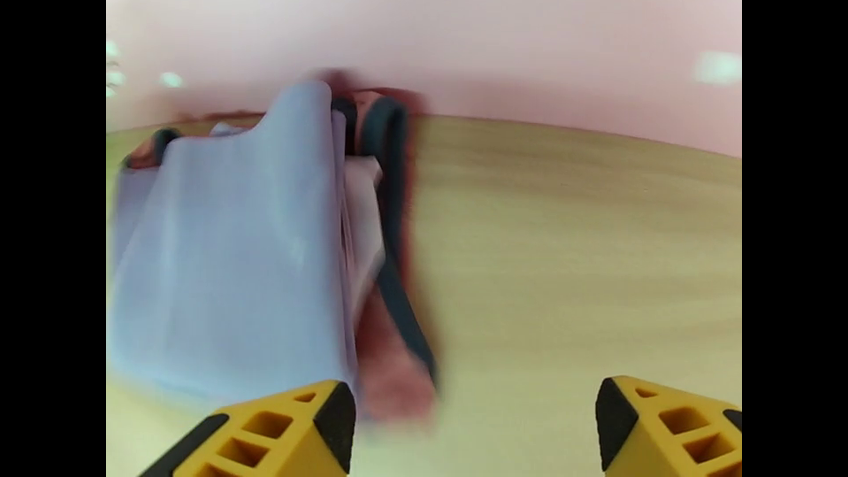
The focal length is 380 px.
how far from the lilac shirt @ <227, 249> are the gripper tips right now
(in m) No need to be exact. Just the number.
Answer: 0.20
